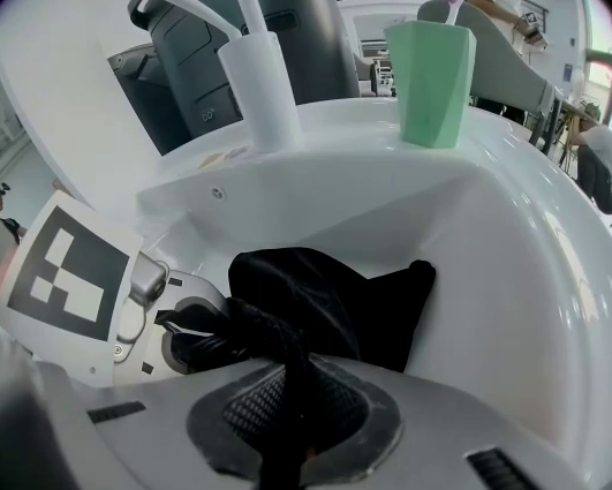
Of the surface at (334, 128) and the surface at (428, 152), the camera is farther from the surface at (334, 128).
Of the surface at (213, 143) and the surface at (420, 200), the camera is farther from the surface at (213, 143).
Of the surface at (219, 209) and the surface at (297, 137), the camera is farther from the surface at (219, 209).
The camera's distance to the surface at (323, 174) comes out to 6.1in.
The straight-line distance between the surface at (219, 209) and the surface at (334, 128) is 7.3in.
